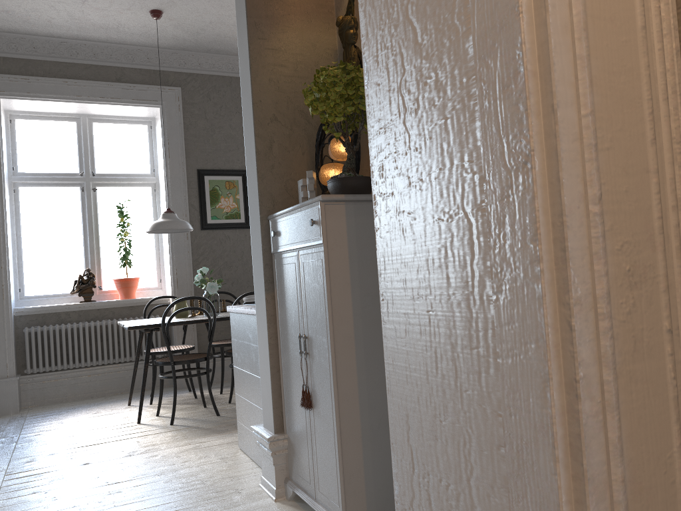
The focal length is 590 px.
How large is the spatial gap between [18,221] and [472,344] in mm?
5931

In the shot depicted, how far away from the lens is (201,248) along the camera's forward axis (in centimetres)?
592

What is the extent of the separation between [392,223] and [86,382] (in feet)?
18.1

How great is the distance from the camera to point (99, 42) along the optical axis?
17.8 feet

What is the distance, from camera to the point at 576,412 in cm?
61

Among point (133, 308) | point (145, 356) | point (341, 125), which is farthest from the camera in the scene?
point (133, 308)

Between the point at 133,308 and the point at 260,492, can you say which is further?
the point at 133,308

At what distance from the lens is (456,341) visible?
2.49 ft

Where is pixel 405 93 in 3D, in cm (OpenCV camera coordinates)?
(6, -23, 84)

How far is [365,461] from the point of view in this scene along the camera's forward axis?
218 cm

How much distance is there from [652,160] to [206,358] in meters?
4.18

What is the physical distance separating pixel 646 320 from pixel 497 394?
0.18 metres

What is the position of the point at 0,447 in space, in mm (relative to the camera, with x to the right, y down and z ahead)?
(-2449, 1287, 3952)

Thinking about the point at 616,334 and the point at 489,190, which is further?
the point at 489,190

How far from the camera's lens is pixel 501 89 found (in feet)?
2.16

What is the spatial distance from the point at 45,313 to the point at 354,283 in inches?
173

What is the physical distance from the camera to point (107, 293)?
19.3 feet

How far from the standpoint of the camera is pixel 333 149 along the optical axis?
2522 mm

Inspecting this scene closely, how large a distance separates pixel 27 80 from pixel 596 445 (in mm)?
5979

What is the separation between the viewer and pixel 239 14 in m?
2.85

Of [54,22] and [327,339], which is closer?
[327,339]

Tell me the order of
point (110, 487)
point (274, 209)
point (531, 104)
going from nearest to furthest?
point (531, 104), point (274, 209), point (110, 487)

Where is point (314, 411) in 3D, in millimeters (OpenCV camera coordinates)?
(-204, 622, 2349)
